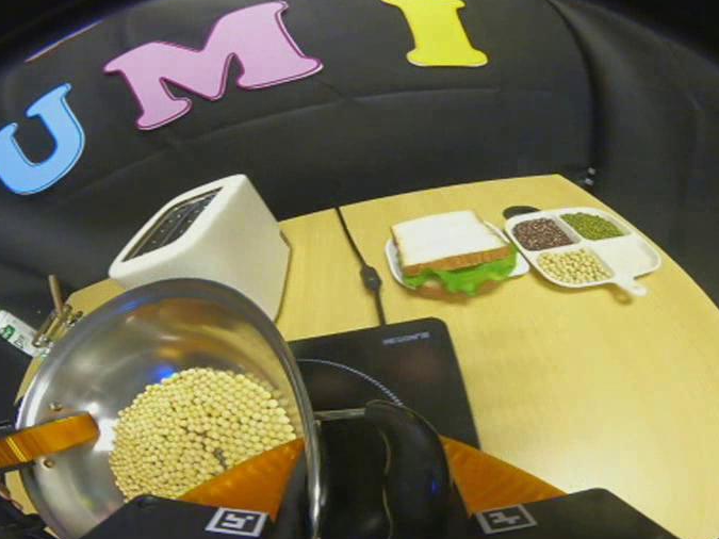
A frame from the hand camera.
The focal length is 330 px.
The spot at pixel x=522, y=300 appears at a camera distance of 263 mm.
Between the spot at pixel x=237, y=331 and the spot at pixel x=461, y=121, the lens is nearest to the spot at pixel x=237, y=331.
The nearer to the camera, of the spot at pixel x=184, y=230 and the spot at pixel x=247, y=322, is the spot at pixel x=247, y=322.
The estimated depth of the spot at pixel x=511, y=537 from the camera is 39 mm.
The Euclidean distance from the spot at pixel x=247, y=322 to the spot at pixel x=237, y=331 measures 29 mm.
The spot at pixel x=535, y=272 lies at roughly 288 mm from the camera.
